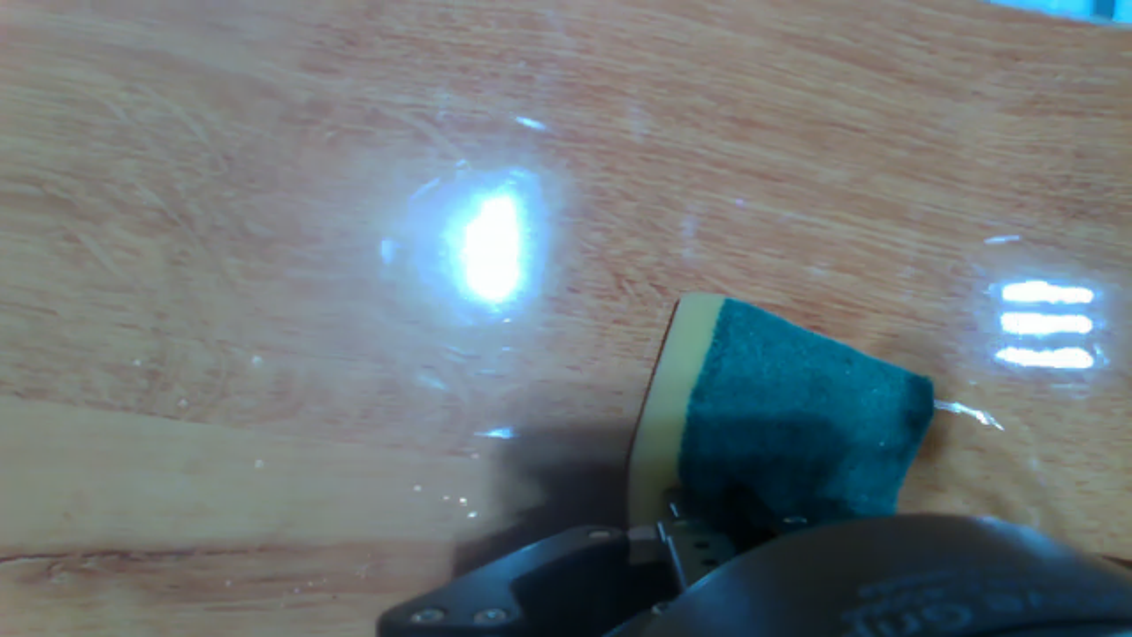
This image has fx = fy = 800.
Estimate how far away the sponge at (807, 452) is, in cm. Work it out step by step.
Real span ≈ 7.7 cm
Edge pixels: (646, 399), (901, 484)
Apparent span = √((901 − 646)² + (484 − 399)²) = 269 px
Distance from the camera = focal length × real span ÷ apparent span = 800 × 7.7 ÷ 269 = 22.9 cm
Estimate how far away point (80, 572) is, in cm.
22.8
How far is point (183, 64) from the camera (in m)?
0.234
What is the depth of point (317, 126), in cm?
23.7
